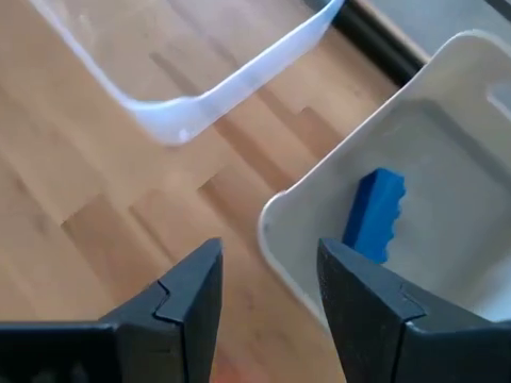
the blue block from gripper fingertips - 14.3 cm
